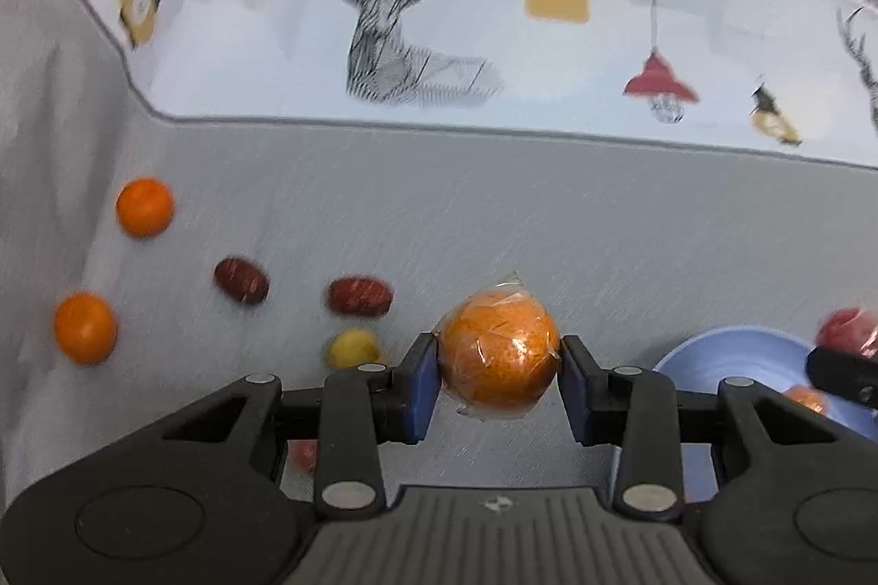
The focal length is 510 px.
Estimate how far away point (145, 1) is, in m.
0.282
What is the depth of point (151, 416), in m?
0.200
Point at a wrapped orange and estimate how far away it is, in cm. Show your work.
Position in the image: (499, 360)
Edge pixels: (463, 301), (533, 406)
Span in the image = √((533 - 463)² + (406 - 301)²) = 126 px
Physical span ≈ 3.6 cm
Depth = focal length · physical span / span in the image = 510 · 3.6 / 126 = 14.6 cm
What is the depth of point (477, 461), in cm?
23.0
